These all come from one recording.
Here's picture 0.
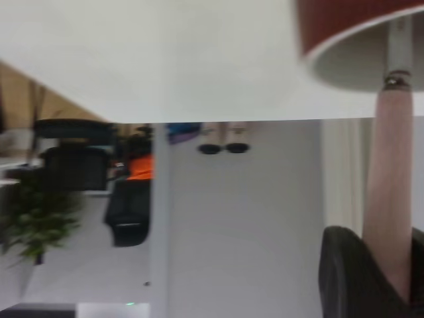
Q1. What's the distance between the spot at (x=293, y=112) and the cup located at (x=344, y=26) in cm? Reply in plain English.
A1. Roughly 48 cm.

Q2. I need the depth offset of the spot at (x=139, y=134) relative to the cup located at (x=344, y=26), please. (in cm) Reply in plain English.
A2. Roughly 318 cm farther from the camera.

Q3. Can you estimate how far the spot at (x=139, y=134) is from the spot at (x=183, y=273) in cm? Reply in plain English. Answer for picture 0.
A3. About 187 cm.

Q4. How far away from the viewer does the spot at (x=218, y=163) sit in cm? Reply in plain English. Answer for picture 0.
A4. Depth: 160 cm.

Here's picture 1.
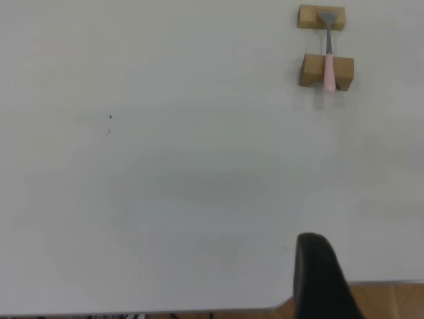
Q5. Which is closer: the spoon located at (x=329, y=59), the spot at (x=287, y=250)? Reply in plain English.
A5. The spot at (x=287, y=250).

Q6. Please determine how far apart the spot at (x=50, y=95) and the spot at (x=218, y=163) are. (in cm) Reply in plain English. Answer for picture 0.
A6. I'd say 199 cm.

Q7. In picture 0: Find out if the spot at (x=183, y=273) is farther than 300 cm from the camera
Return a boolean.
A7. false

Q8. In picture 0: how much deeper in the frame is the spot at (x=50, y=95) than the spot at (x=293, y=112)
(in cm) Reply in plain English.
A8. That's about 249 cm.

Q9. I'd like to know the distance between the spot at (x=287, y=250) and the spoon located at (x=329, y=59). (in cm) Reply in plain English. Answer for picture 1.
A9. Somewhere around 23 cm.

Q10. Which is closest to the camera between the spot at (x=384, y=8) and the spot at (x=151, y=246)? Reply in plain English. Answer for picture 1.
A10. The nearer one is the spot at (x=151, y=246).

